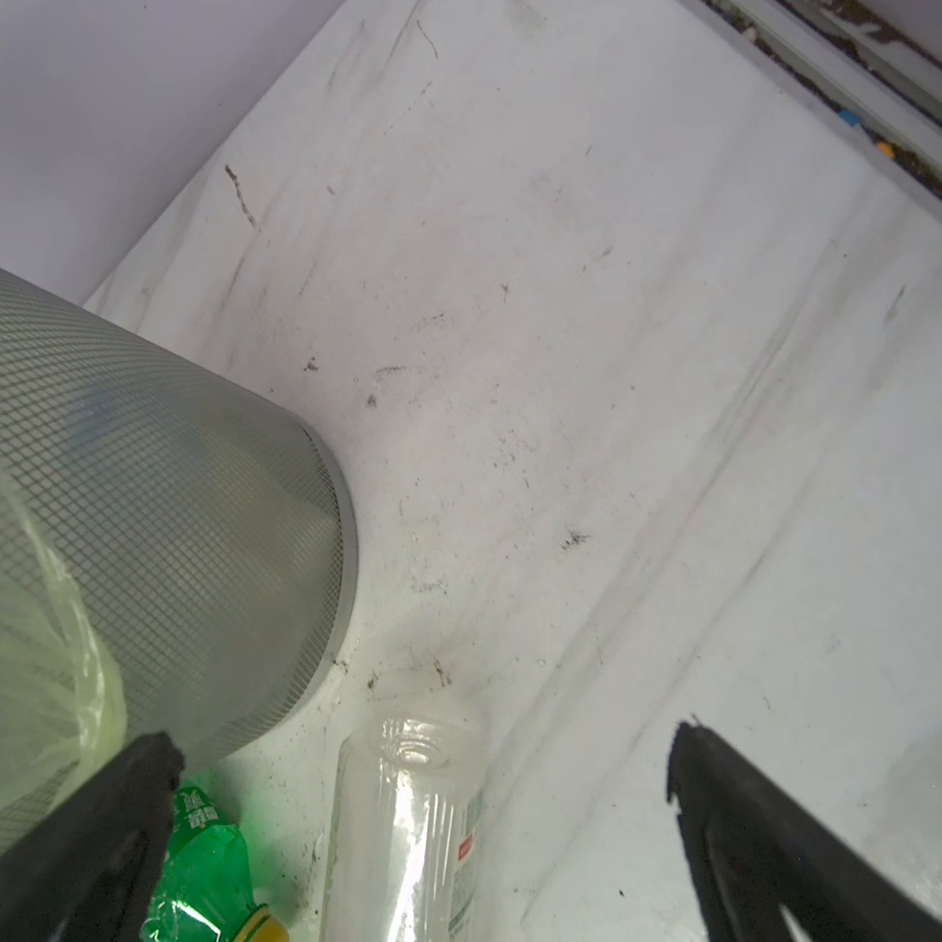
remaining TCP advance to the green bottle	85 mm
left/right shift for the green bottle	113 mm left
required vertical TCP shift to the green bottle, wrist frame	230 mm down
